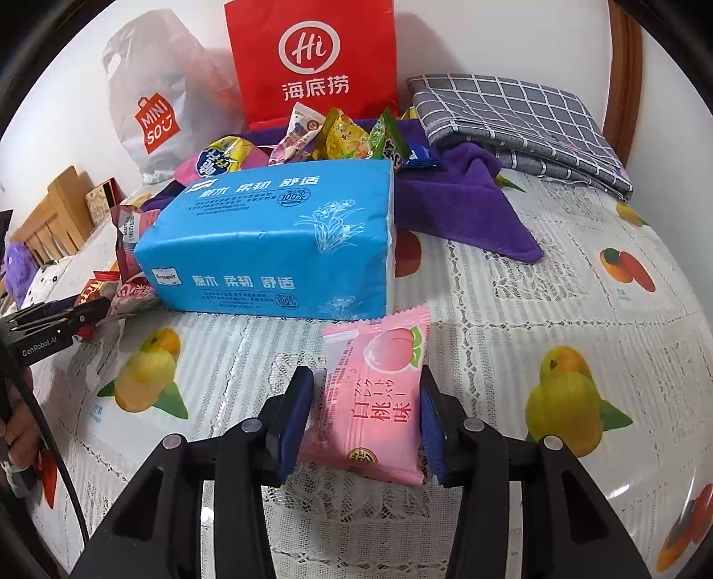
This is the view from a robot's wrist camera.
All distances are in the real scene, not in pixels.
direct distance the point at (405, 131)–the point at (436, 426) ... 35 centimeters.
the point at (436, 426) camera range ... 7 centimeters.
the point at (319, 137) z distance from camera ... 24 centimeters.
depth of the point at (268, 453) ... 7 centimeters.
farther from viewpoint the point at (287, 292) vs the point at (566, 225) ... The point at (566, 225).
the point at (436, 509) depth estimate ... 8 centimeters.
